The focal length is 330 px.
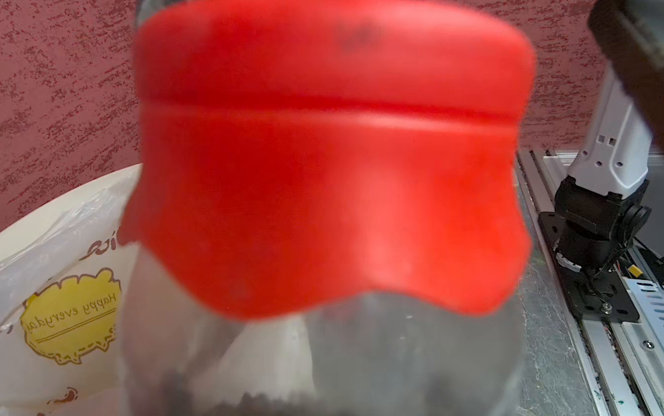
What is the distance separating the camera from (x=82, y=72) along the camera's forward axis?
1.712 feet

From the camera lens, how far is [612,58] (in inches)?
3.39

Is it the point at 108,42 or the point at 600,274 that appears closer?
the point at 600,274

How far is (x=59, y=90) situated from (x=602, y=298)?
0.845 metres

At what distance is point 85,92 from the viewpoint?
0.531 m

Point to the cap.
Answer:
(331, 145)

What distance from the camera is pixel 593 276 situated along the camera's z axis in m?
0.495

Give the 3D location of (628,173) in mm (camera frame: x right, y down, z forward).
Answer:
(317, -36, 386)

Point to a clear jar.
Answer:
[321,362]

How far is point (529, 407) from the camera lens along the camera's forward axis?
0.405m

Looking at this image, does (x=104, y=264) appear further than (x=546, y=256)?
No

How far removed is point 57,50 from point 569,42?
90.5cm

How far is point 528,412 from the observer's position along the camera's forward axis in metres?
0.400

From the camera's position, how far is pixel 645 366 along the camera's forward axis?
1.404 feet

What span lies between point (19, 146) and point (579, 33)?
37.82 inches

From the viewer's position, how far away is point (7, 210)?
42.9 centimetres

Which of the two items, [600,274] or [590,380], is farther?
[600,274]

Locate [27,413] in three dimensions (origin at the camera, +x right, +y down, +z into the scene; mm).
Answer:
(-189, 119, 195)
